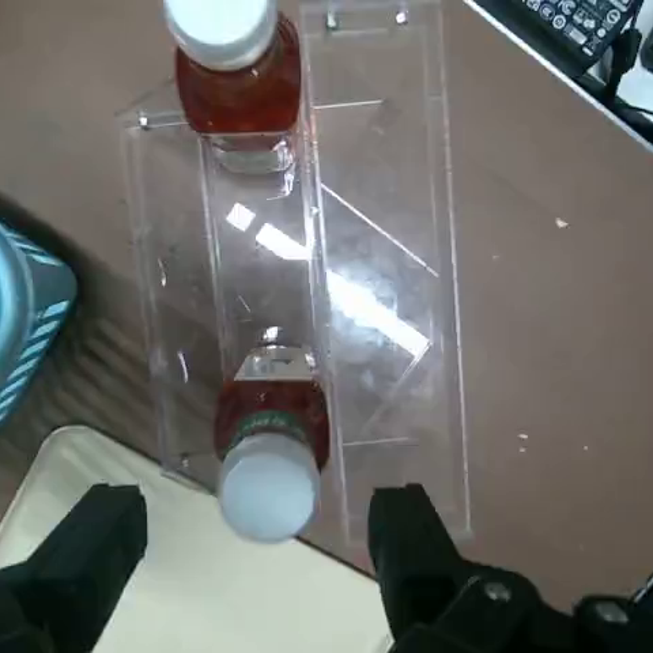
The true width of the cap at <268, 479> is 1.5 inches.
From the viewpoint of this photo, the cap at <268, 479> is 8.0 inches away.
